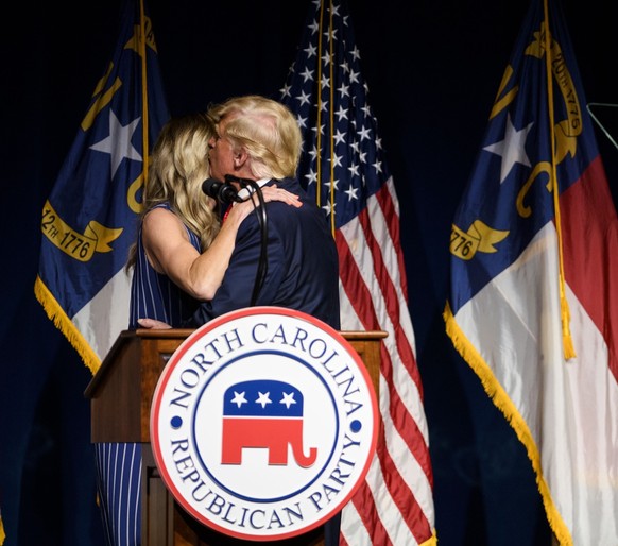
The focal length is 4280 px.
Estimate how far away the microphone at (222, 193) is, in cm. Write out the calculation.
Edge pixels: (201, 190), (241, 199)
Actual size across the line of sight ≈ 11.2 cm
Apparent size = √((241 - 201)² + (199 - 190)²) = 41 px
Depth = focal length · actual size / apparent size = 4280 · 11.2 / 41 = 1169.2 cm
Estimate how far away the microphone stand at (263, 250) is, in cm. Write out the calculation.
Edge pixels: (229, 175), (255, 306)
Actual size across the line of sight ≈ 36.2 cm
Apparent size = √((255 - 229)² + (306 - 175)²) = 134 px
Depth = focal length · actual size / apparent size = 4280 · 36.2 / 134 = 1156.2 cm
